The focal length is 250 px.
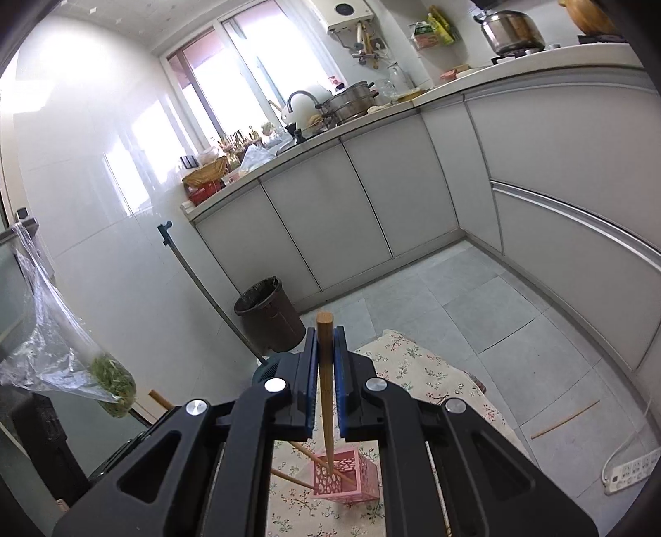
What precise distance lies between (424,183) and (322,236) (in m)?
0.560

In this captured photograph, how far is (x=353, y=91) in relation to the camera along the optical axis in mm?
1048

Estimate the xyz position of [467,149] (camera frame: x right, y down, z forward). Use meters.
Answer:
(0.528, -0.463, 0.761)

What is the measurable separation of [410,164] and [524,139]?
0.641 m

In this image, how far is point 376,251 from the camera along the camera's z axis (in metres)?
1.250

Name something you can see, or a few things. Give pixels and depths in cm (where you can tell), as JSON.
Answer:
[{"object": "chopstick", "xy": [566, 419]}, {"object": "power strip", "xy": [631, 467]}, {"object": "dark waste bin", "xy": [269, 318], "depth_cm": 107.7}, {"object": "leaning pole", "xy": [198, 285], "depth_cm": 79.7}, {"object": "basket", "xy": [355, 475]}]

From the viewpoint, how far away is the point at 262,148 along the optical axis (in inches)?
41.76

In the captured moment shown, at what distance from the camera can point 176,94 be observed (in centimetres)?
131.2

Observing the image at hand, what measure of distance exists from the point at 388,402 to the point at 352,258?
1.202m

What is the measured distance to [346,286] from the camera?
1331 millimetres

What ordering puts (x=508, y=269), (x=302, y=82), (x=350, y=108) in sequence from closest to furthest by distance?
(x=508, y=269) → (x=350, y=108) → (x=302, y=82)

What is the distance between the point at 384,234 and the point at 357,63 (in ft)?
3.865

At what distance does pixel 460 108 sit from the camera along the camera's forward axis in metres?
0.644

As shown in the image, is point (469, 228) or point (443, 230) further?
point (443, 230)

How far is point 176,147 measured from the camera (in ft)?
3.892

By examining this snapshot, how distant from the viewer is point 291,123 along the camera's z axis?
1.094 metres

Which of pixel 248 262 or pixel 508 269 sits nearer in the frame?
pixel 508 269

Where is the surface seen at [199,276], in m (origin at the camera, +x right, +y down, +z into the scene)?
(-0.558, 0.016, 1.030)
